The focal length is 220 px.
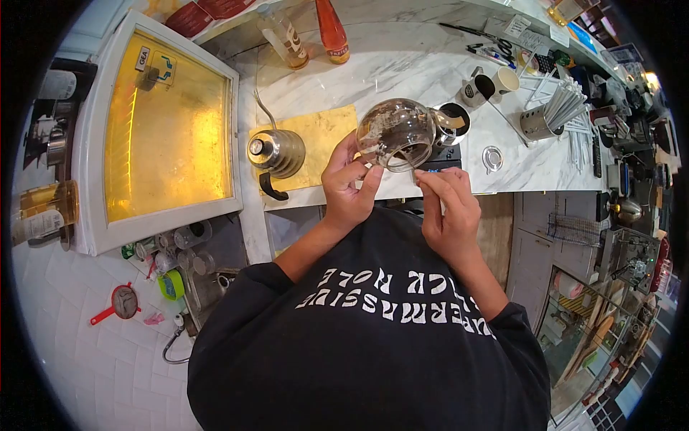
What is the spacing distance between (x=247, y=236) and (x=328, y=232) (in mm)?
397

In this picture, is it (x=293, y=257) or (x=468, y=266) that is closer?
(x=468, y=266)

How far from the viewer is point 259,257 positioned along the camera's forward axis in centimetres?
63.7

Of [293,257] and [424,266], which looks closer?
[424,266]

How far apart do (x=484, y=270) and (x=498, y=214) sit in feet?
4.452

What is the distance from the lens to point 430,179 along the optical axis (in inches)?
9.27

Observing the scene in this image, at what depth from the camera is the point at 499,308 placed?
0.296 metres

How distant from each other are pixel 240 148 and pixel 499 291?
2.401 feet

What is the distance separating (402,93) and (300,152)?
320 millimetres

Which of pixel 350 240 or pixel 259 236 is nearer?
pixel 350 240

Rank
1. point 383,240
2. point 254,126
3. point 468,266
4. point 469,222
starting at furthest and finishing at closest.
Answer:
point 254,126
point 383,240
point 468,266
point 469,222

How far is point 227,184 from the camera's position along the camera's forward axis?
1.740 ft

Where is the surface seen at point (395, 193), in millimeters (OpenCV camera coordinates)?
(122, -81, 575)

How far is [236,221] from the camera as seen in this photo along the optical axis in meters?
0.614

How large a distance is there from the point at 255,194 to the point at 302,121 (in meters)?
0.247

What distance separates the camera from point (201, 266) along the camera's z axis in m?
0.556

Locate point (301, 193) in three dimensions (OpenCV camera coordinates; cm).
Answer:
(-13.2, -8.3, 59.3)

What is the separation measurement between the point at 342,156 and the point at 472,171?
0.426 meters

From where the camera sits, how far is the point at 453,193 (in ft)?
0.738

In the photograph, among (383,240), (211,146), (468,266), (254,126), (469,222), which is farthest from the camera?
(254,126)

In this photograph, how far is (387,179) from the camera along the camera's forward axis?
0.562 m

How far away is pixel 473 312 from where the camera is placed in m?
0.238

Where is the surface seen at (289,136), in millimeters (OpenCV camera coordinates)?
(-150, -217, 507)
